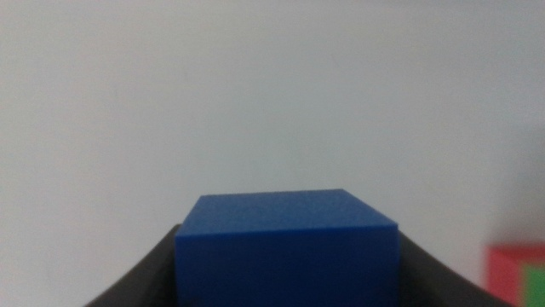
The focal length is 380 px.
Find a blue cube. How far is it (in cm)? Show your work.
Position in the image: (278, 248)
Opposite edges: (175, 248), (398, 248)
Size in pixels = 398 − 175 = 223 px
True size ≈ 5.6 cm
Depth = focal length × true size ÷ size in pixels = 380 × 5.6 ÷ 223 = 9.5 cm
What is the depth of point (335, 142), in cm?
30.5
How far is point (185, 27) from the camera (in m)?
0.297
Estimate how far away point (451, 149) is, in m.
0.305
